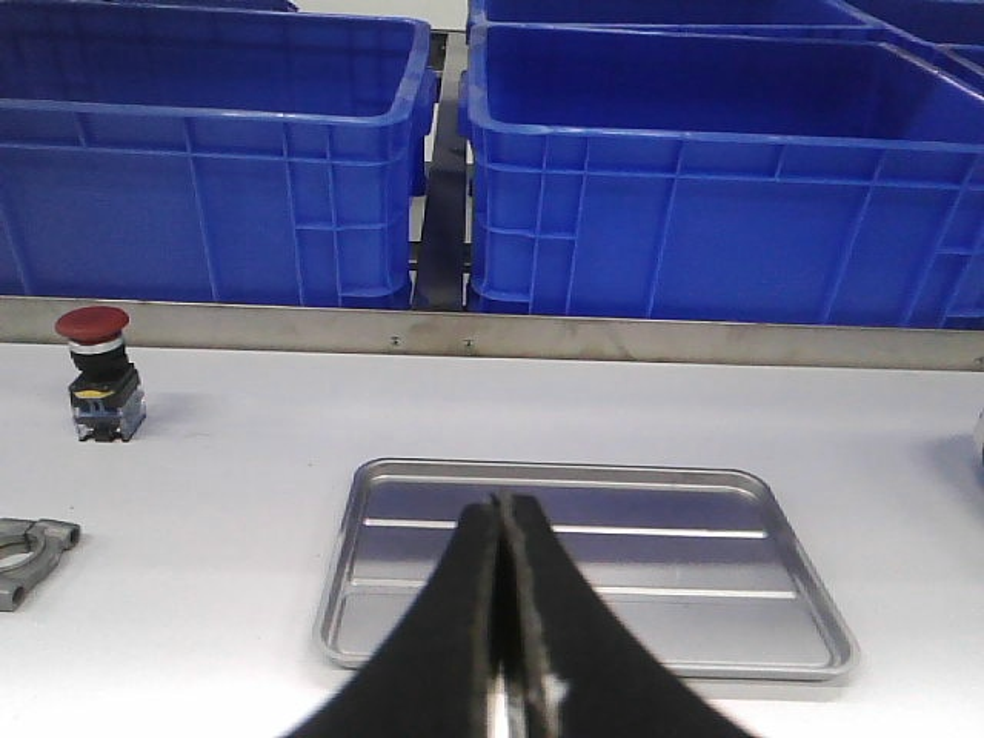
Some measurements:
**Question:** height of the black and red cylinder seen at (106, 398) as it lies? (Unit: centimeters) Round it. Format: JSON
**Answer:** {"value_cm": 8}

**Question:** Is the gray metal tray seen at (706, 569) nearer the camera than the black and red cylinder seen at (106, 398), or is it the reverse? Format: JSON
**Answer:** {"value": "gray metal tray"}

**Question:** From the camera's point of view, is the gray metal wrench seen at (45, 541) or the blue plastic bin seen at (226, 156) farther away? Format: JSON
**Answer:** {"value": "blue plastic bin"}

